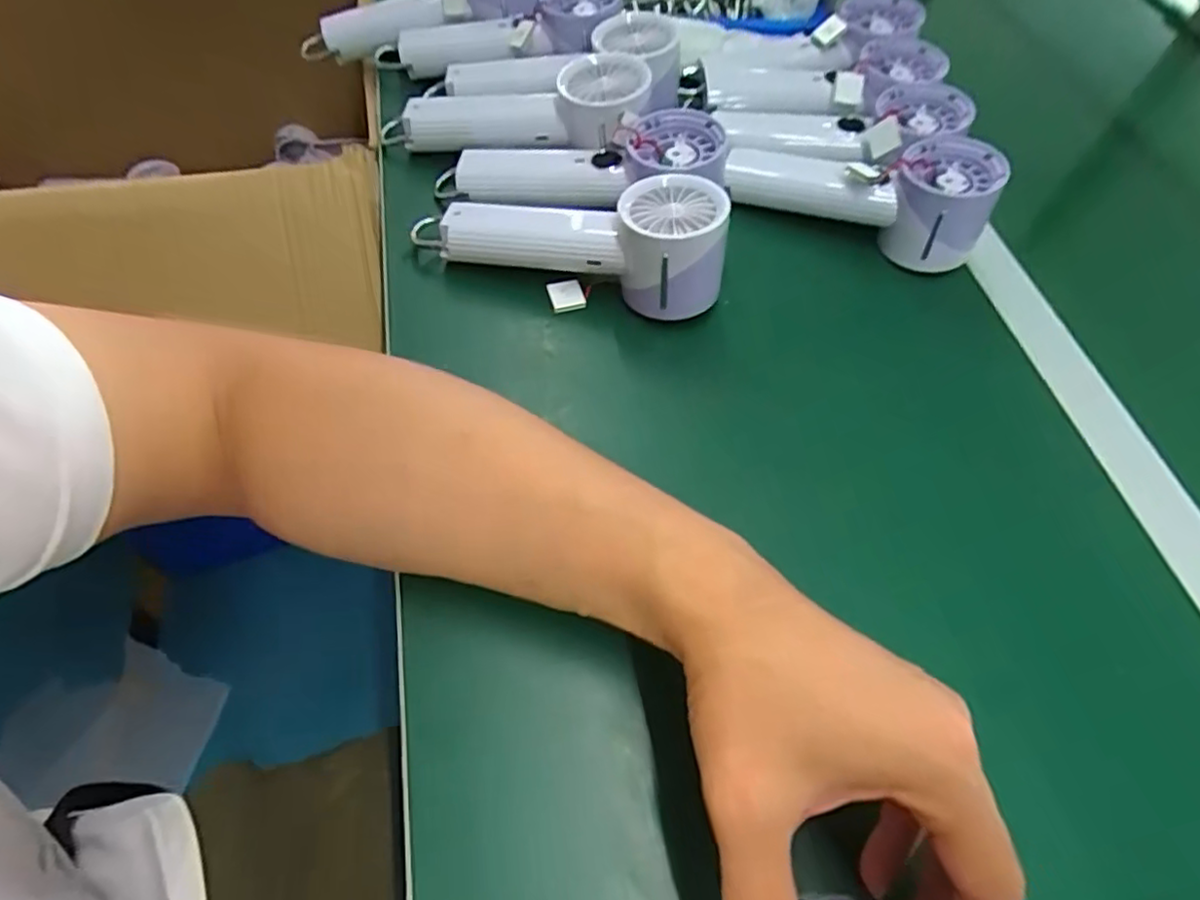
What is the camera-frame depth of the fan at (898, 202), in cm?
43.5
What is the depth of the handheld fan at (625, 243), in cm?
40.0
